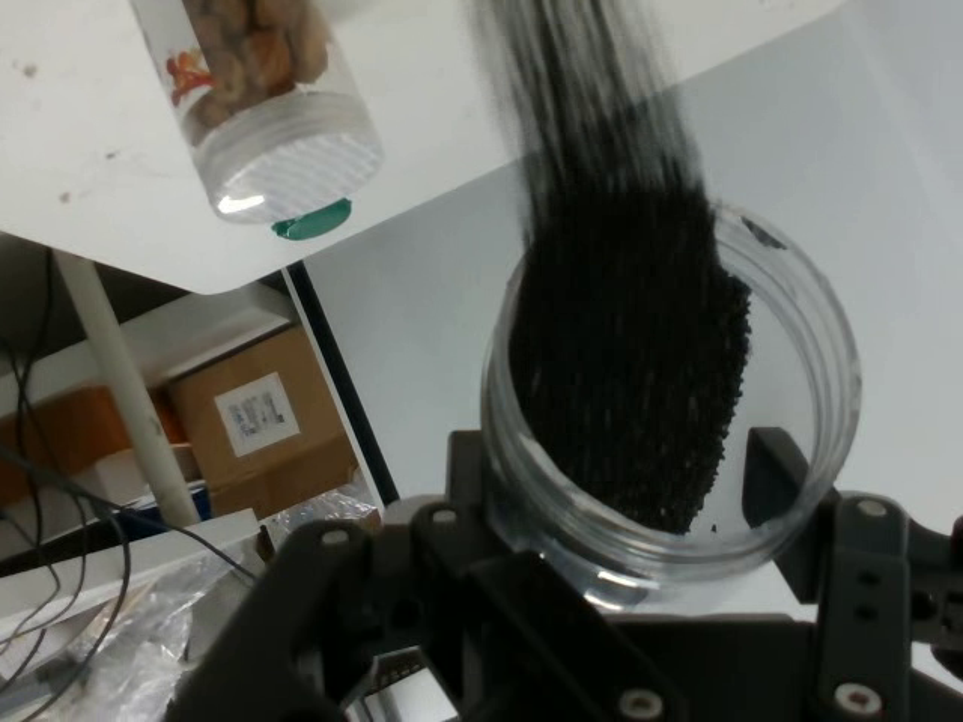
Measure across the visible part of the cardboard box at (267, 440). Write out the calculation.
Real size ≈ 22.8 cm
Endpoints: (233, 355), (293, 505)
Size in the image = √((293 − 233)² + (505 − 355)²) = 162 px
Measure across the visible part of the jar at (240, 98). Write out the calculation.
Real size ≈ 6.1 cm
Endpoints: (180, 123), (343, 57)
Size in the image = √((343 − 180)² + (123 − 57)²) = 176 px
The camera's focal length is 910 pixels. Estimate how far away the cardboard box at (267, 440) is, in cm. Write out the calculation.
Distance = focal length × real size / size in the image = 910 × 22.8 / 162 = 128.1 cm
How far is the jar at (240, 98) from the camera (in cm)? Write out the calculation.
Distance = focal length × real size / size in the image = 910 × 6.1 / 176 = 31.5 cm
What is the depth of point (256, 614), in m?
0.116
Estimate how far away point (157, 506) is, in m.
1.101
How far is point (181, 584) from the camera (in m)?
1.717
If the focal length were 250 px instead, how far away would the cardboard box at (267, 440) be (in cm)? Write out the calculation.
Distance = focal length × real size / size in the image = 250 × 22.8 / 162 = 35.2 cm
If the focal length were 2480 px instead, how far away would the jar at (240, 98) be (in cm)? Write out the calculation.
Distance = focal length × real size / size in the image = 2480 × 6.1 / 176 = 86.0 cm
